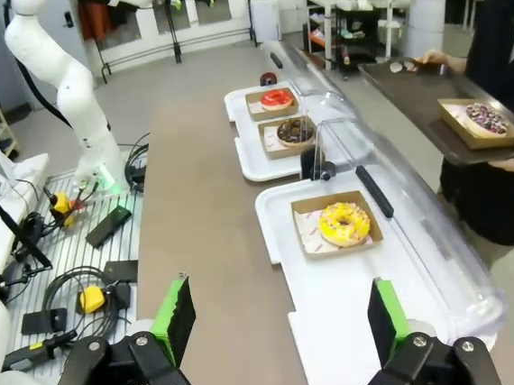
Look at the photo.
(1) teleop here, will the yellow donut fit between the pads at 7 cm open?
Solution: no
